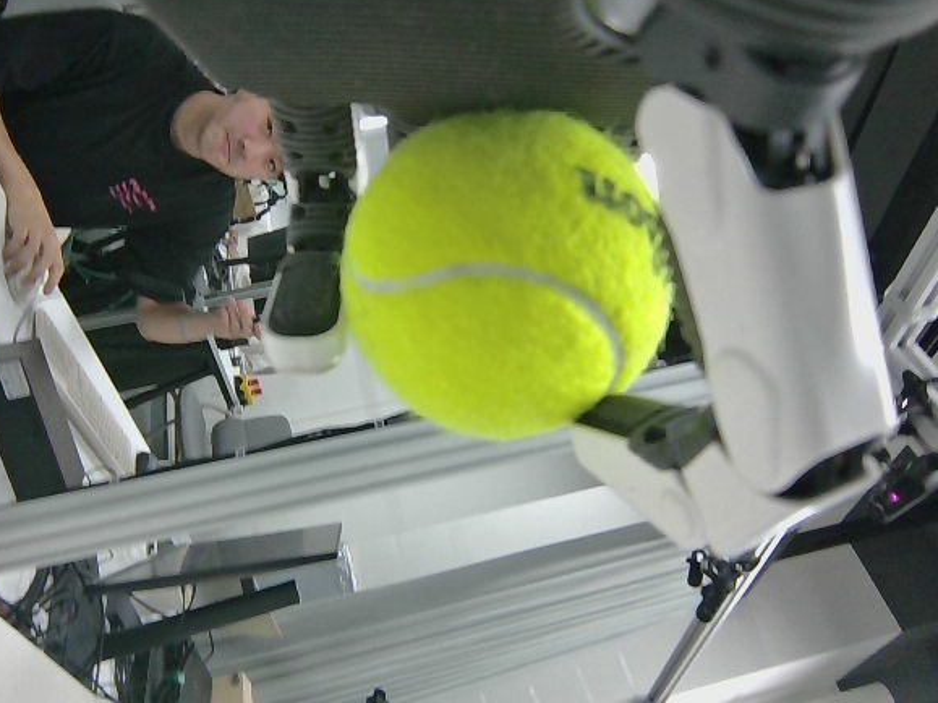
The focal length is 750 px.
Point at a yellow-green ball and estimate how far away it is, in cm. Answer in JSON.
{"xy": [507, 271], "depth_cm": 10.3}
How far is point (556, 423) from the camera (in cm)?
11.9
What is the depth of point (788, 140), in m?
0.07
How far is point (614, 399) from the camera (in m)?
0.12
